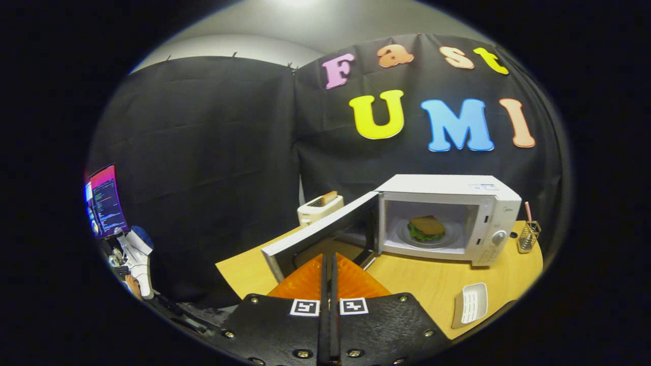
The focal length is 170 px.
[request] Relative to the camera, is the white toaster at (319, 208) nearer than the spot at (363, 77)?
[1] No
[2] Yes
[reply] 2
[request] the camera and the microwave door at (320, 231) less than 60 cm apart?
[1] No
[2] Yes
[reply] 2
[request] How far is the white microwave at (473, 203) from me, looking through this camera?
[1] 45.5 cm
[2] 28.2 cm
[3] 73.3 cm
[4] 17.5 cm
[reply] 2
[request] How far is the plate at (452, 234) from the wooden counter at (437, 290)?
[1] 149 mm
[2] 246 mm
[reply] 2
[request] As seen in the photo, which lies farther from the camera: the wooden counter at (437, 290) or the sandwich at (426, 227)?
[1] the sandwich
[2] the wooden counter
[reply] 1
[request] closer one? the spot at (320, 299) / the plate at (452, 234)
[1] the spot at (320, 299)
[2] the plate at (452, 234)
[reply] 1
